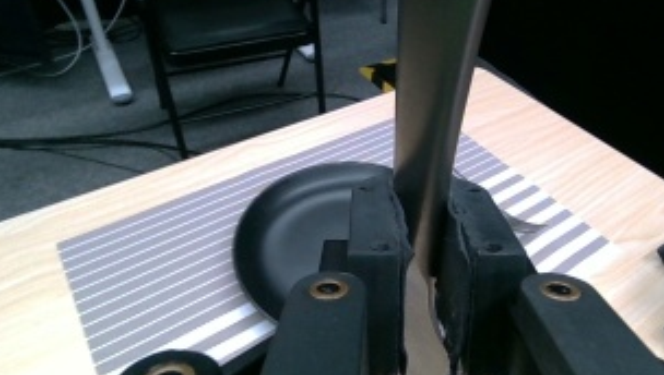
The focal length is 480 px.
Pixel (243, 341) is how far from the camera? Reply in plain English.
The estimated depth of pixel (243, 341) from the camera is 38.0 cm.
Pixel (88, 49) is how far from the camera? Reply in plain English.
The estimated depth of pixel (88, 49) from the camera is 204.8 cm.
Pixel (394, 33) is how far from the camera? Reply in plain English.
The estimated depth of pixel (394, 33) from the camera is 218.4 cm.
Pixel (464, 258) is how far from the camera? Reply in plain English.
The estimated depth of pixel (464, 258) from the camera is 8.0 cm.
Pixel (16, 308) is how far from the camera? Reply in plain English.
The estimated depth of pixel (16, 308) from the camera is 40.4 cm.
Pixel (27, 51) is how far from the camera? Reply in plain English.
The estimated depth of pixel (27, 51) from the camera is 170.3 cm.
